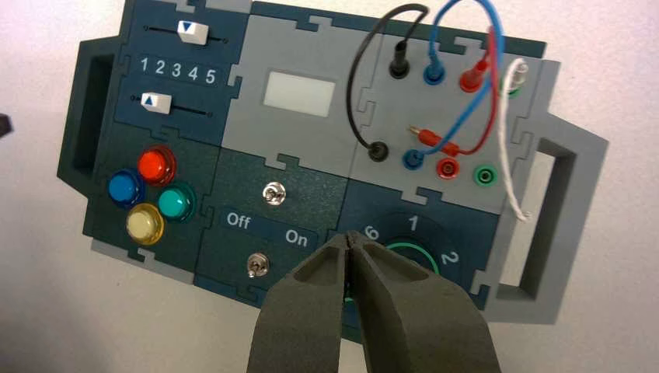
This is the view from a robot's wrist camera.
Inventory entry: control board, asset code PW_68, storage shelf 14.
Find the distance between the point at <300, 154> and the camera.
9.3 inches

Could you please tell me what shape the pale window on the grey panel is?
The pale window is rectangular.

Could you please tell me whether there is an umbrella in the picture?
No, there isn't.

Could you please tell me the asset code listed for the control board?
PW_68

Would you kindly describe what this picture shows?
A dark gripper is in front of a grey and dark blue-green board with sliders, coloured buttons, toggle switches, a numbered dial and cables plugged into sockets.

